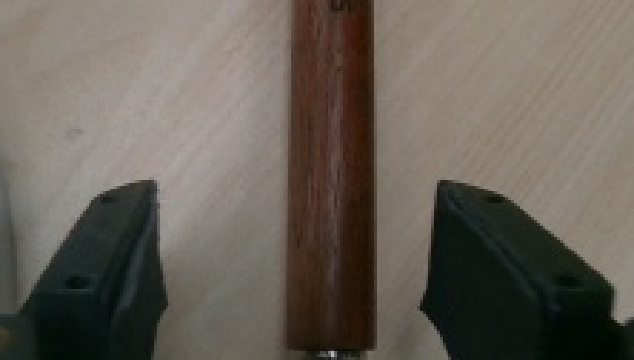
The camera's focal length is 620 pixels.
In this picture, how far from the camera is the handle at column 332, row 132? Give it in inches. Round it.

Approx. 5 inches.

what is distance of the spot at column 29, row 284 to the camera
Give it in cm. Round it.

Approx. 12 centimeters.

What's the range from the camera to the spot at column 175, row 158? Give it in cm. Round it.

Approx. 13 centimeters.

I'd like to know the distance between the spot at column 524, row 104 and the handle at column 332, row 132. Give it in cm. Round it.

Approx. 5 centimeters.

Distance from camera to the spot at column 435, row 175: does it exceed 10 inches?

No.

